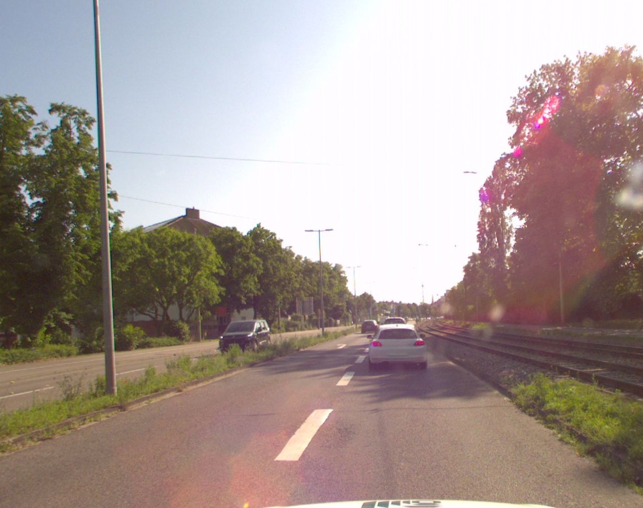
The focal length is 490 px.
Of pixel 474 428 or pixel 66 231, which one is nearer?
pixel 474 428

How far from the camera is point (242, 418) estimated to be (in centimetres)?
796

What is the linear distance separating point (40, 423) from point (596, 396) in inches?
324

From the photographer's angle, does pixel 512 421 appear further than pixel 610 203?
No

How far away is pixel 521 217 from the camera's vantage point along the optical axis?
36.0m

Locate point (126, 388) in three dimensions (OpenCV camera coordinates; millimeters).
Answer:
(-4122, 2924, 11073)

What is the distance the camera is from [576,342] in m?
19.8

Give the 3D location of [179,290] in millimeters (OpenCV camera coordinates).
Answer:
(-11437, 3141, 42936)

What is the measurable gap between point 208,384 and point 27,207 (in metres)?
22.7

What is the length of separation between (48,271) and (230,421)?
922 inches

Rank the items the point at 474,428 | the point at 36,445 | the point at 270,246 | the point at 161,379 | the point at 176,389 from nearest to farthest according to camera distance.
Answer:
the point at 474,428 < the point at 36,445 < the point at 176,389 < the point at 161,379 < the point at 270,246

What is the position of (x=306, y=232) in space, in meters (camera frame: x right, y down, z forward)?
(-0.86, -1.59, 40.16)

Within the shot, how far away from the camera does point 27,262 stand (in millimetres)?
25595

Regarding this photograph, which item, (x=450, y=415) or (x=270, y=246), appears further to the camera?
(x=270, y=246)

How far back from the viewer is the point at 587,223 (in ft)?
108

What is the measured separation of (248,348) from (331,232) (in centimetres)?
2041

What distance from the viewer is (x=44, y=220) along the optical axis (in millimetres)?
27448

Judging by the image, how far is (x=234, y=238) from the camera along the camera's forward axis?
57.3m

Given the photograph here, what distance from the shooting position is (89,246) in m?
27.9

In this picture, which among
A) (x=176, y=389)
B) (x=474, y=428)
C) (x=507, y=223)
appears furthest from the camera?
(x=507, y=223)

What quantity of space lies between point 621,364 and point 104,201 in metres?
12.7

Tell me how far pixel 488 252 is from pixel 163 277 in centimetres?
4859

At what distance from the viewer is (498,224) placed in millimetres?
69880
